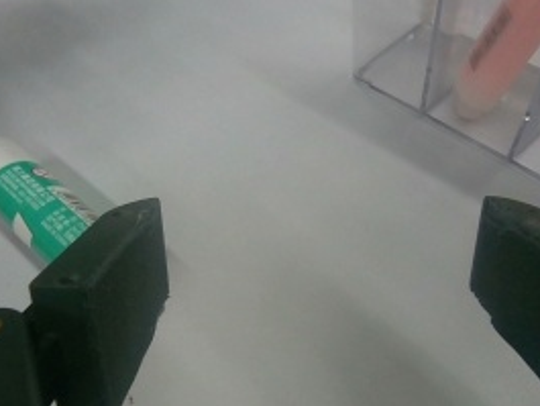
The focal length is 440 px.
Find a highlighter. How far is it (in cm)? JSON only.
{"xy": [532, 9], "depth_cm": 12.8}
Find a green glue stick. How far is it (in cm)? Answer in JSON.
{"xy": [41, 211], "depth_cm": 15.4}
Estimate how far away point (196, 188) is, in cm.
18.4
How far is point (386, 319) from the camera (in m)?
0.14
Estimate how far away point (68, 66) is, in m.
0.24
